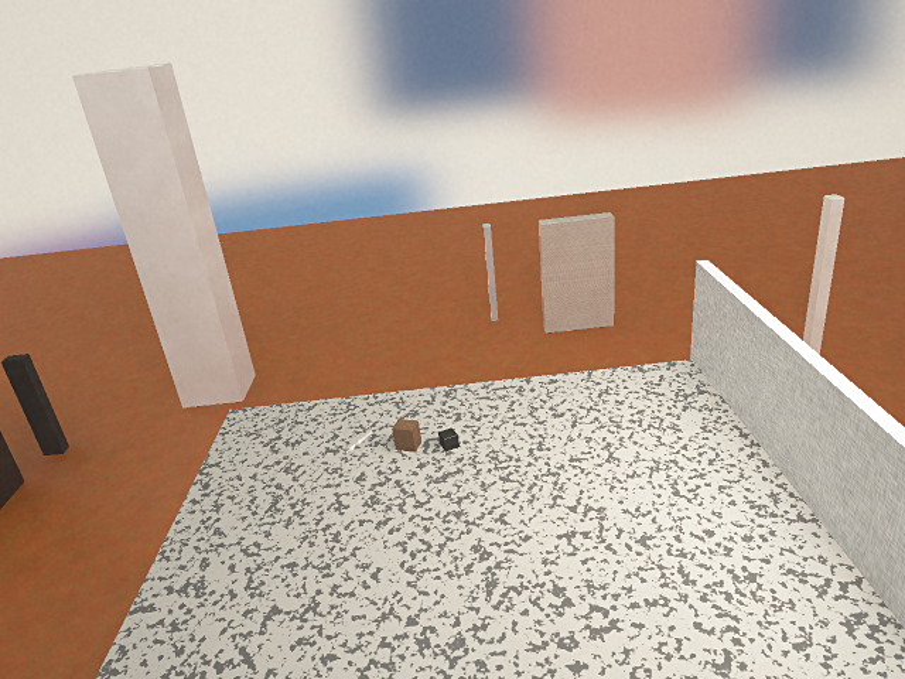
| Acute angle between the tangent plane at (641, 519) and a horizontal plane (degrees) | 0 |
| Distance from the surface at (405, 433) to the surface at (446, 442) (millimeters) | 68 |
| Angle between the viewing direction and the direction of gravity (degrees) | 64 |
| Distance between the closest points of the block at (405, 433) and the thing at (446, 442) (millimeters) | 32 |
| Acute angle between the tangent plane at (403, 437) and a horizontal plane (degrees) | 89 |
